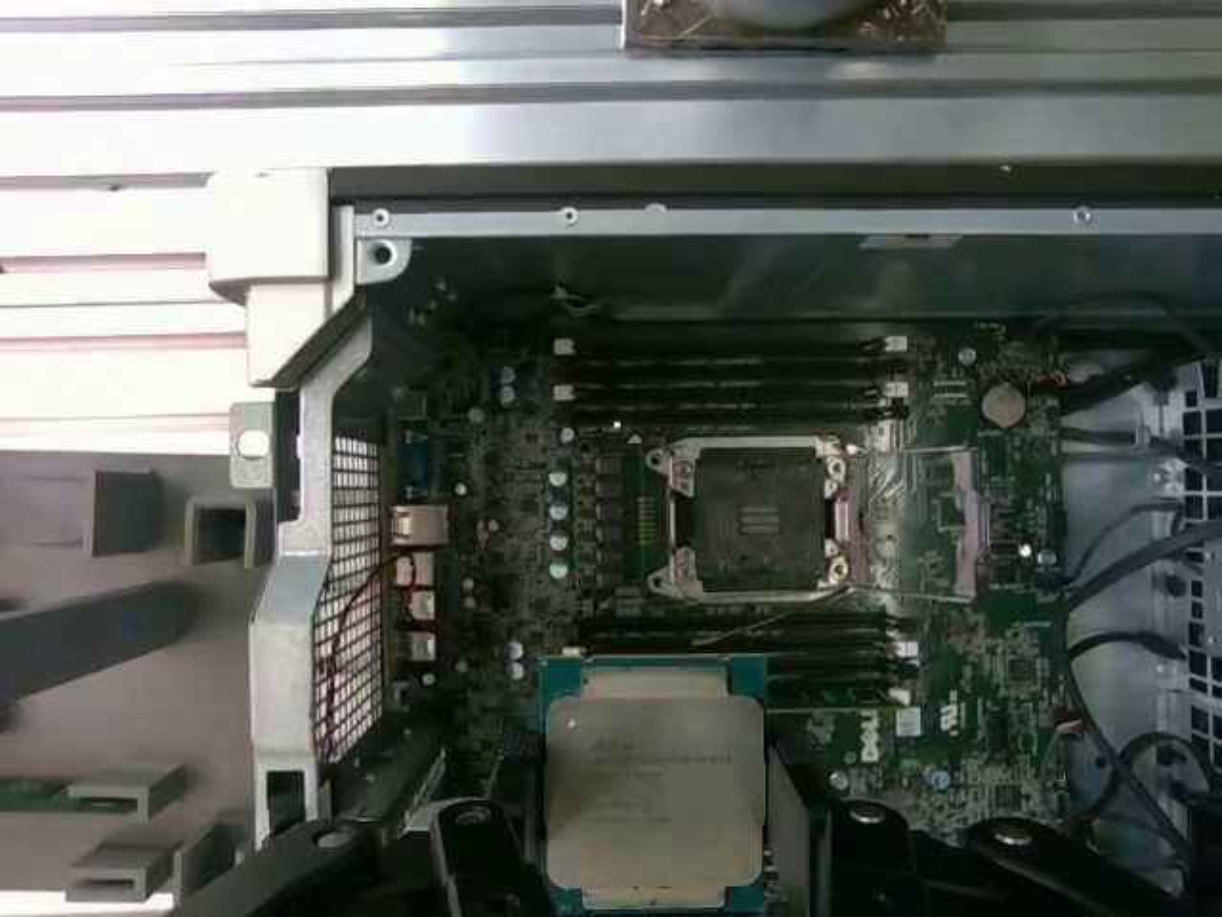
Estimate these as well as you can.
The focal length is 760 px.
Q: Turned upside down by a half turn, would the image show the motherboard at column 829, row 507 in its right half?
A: no
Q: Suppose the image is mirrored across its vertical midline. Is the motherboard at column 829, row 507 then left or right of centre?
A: left
